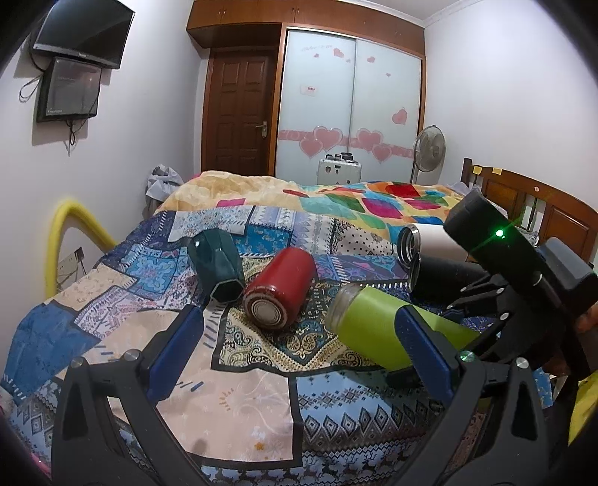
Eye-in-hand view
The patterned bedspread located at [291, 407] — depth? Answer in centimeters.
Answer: 14.6 cm
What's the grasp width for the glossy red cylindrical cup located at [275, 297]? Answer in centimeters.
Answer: 5.6 cm
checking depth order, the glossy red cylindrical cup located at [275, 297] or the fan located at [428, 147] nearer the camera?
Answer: the glossy red cylindrical cup
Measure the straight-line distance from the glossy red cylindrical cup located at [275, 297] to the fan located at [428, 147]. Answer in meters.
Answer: 1.967 m
